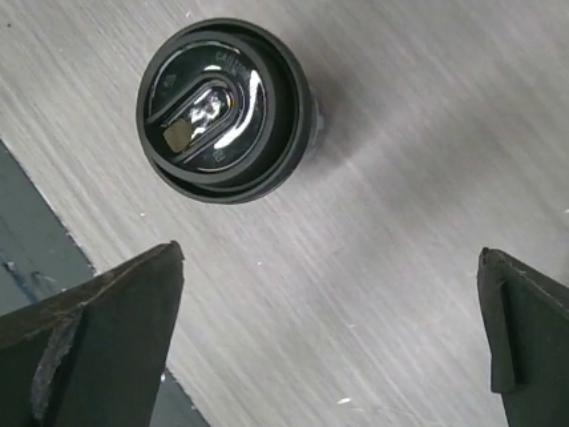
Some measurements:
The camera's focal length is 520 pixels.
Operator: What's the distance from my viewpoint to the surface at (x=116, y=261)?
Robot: 398mm.
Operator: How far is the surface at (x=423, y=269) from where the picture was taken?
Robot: 333mm.
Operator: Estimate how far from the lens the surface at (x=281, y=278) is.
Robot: 362mm.
